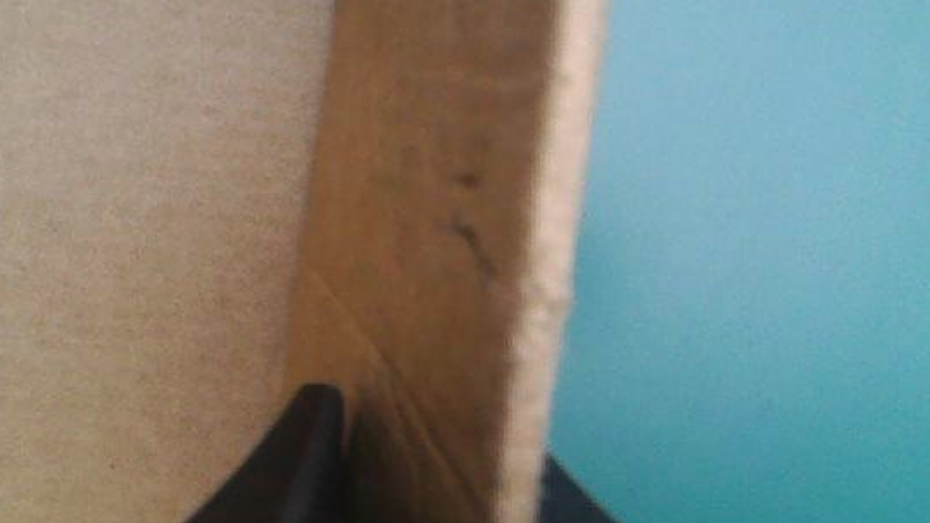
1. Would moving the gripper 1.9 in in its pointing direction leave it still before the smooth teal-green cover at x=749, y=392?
Yes
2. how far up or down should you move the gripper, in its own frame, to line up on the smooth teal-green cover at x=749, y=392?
1.1 in down
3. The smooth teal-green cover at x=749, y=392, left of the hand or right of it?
Right
